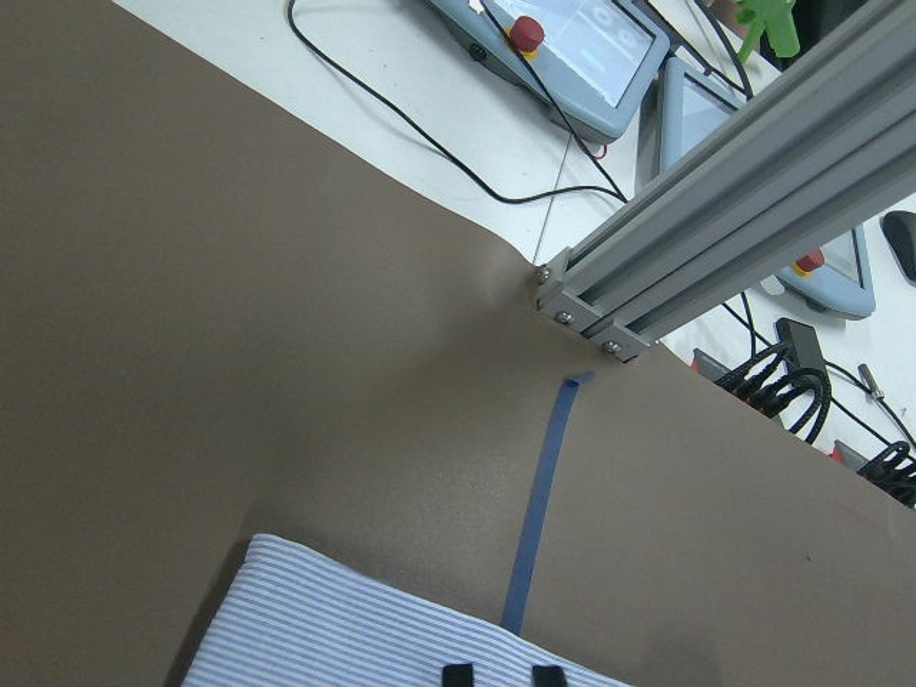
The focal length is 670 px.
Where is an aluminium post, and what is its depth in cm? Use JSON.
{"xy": [716, 215], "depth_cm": 28.2}
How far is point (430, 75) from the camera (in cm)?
57.1
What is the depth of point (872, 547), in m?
0.42
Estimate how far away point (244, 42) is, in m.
0.49
